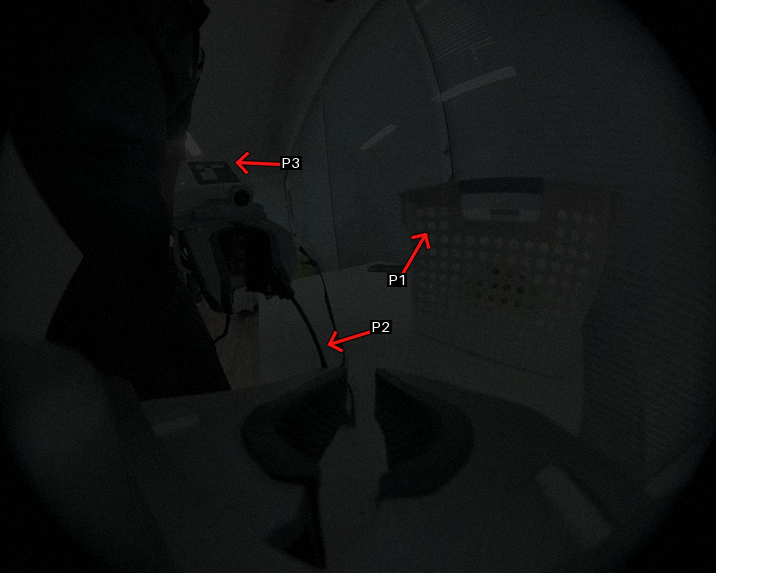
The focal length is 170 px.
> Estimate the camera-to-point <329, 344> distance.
265 millimetres
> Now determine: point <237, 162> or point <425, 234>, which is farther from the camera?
point <237, 162>
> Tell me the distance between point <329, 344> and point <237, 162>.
4338 millimetres
